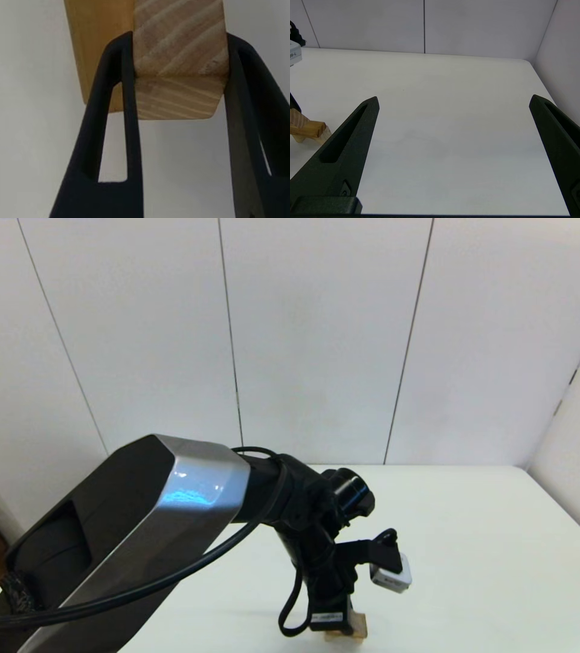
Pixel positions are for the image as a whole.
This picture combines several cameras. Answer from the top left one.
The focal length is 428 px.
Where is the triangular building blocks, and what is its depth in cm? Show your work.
Pixel: (178, 40)
Edge pixels: (132, 43), (227, 43)
Apparent size = 227 − 132 = 95 px
True size ≈ 2.5 cm
Distance = focal length × true size ÷ apparent size = 428 × 2.5 ÷ 95 = 11.3 cm
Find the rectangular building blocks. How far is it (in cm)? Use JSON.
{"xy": [102, 14], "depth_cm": 15.7}
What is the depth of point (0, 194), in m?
0.211
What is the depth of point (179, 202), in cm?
22.2
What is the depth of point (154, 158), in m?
0.212
